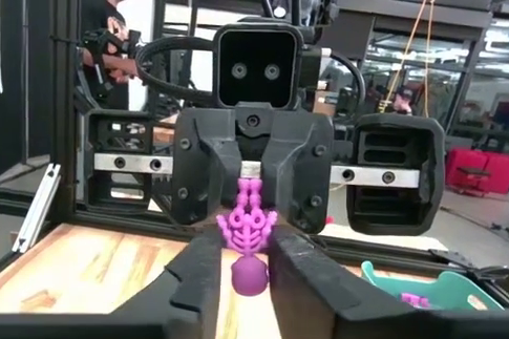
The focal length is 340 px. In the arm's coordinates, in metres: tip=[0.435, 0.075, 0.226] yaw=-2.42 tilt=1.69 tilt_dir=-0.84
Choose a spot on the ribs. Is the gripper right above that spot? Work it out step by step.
Ribs: at (247, 225)
Spot straight below the gripper: (249, 244)
Gap right in the image: about -0.002 m
Gap up in the image: about -0.001 m
Image right, in the arm's axes = (cos(yaw), sin(yaw)) = (cos(-2.42), sin(-2.42)) = (-0.751, -0.661)
Image up, in the arm's axes = (-sin(yaw), cos(yaw)) = (0.661, -0.751)
Move = gap right * image right + gap up * image up = -0.002 * (-0.751, -0.661) + (-0.001) * (0.661, -0.751) = (0.001, 0.002) m
Target = tip + move = (0.435, 0.075) + (0.001, 0.002) = (0.436, 0.077) m
Distance to move = sqrt(0.001^2 + 0.002^2) = 0.002 m
Lined up (within 0.02 m)? 0.002 < 0.02, so yes
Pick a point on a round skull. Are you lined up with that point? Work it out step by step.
Round skull: at (249, 275)
Spot straight below the gripper: (249, 244)
Gap right in the image: about -0.001 m
Gap up in the image: about -0.010 m
Image right, in the arm's axes = (cos(yaw), sin(yaw)) = (cos(-2.42), sin(-2.42)) = (-0.751, -0.661)
Image up, in the arm's axes = (-sin(yaw), cos(yaw)) = (0.661, -0.751)
Move = gap right * image right + gap up * image up = -0.001 * (-0.751, -0.661) + (-0.010) * (0.661, -0.751) = (-0.006, 0.008) m
Target = tip + move = (0.435, 0.075) + (-0.006, 0.008) = (0.429, 0.083) m
Distance to move = sqrt((-0.006)^2 + 0.008^2) = 0.010 m
Lined up (within 0.02 m)? 0.010 < 0.02, so yes
